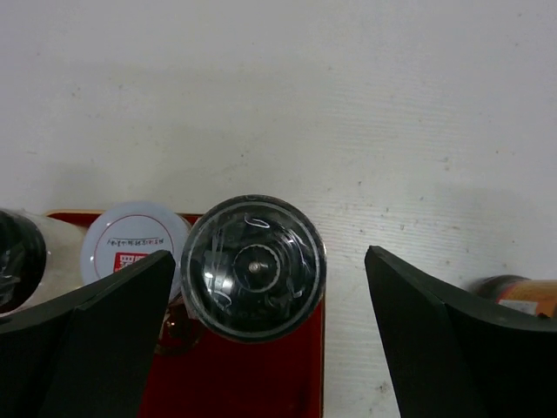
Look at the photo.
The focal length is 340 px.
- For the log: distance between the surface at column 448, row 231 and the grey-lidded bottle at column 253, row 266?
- approx. 0.200 meters
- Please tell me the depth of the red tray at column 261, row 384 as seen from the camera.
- approx. 0.257 meters
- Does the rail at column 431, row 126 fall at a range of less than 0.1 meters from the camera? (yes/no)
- not in view
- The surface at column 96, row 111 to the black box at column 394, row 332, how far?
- not in this picture
